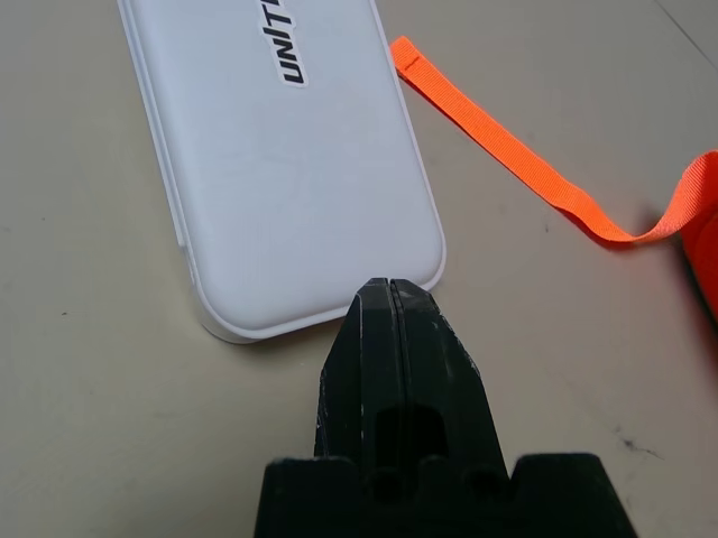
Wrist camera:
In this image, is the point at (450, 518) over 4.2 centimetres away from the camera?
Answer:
Yes.
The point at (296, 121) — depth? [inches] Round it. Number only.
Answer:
6
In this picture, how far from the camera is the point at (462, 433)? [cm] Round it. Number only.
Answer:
7
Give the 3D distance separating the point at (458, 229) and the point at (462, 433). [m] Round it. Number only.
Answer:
0.13
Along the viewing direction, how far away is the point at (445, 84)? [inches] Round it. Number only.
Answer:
9
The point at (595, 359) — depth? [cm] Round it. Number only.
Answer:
18
